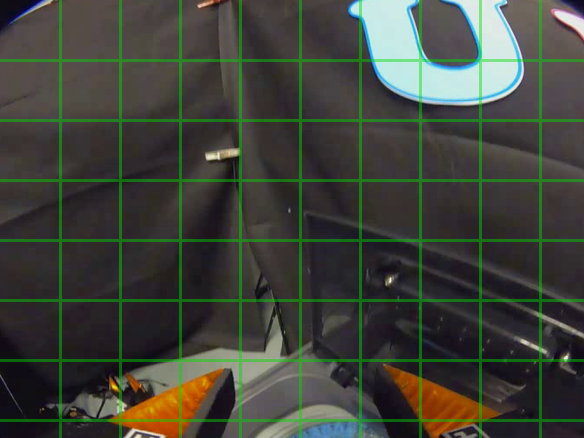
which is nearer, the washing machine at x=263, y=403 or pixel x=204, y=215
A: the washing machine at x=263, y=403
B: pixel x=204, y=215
A: the washing machine at x=263, y=403
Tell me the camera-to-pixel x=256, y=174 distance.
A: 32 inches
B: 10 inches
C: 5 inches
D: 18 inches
A: 32 inches
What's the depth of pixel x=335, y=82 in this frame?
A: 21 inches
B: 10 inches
A: 21 inches
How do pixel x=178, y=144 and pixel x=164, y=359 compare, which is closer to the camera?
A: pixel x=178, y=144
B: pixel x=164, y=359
A: pixel x=178, y=144
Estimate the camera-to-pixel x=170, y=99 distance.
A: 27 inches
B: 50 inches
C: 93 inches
A: 27 inches
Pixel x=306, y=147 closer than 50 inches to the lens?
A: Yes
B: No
A: Yes
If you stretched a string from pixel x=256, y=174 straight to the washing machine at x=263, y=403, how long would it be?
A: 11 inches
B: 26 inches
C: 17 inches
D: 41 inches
B: 26 inches
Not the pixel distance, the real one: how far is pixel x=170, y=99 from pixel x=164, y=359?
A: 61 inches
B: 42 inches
B: 42 inches
